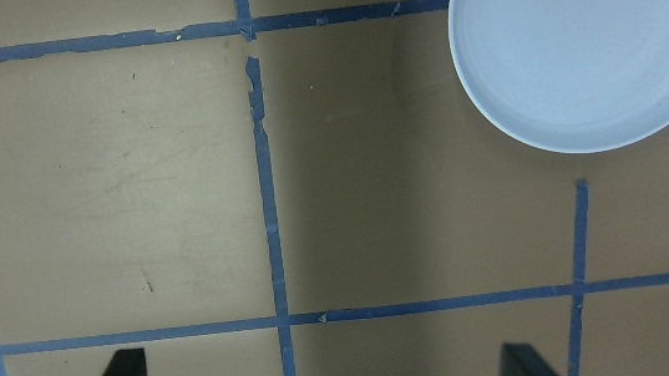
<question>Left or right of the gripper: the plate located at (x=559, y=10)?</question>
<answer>right</answer>
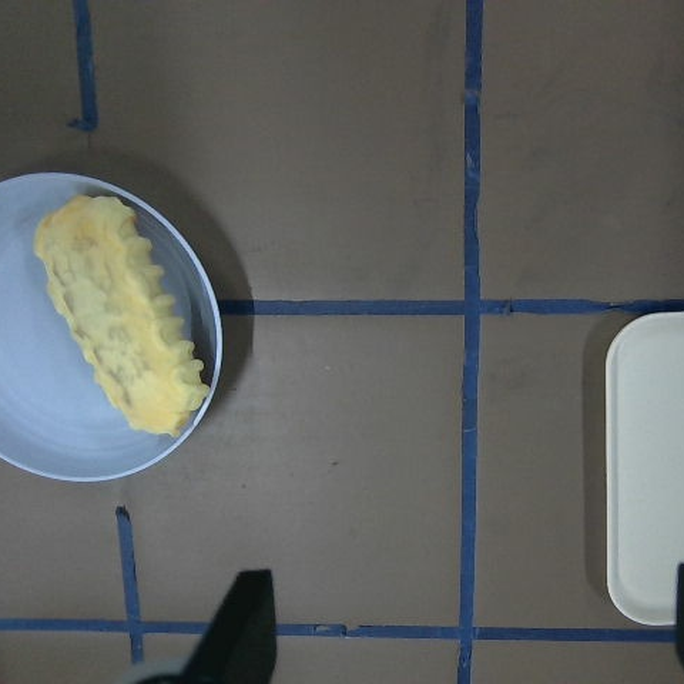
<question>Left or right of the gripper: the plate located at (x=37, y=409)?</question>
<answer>left</answer>
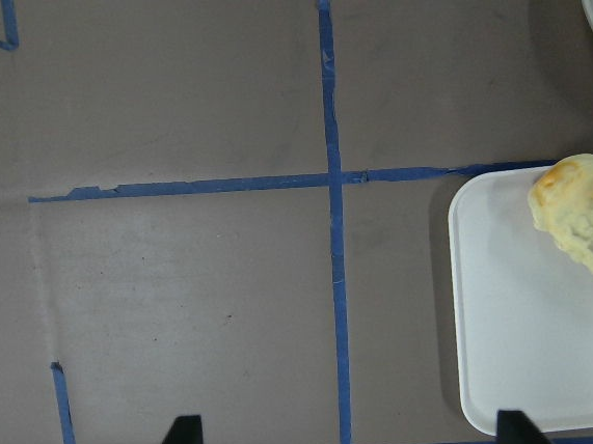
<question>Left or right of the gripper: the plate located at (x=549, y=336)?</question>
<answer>right</answer>
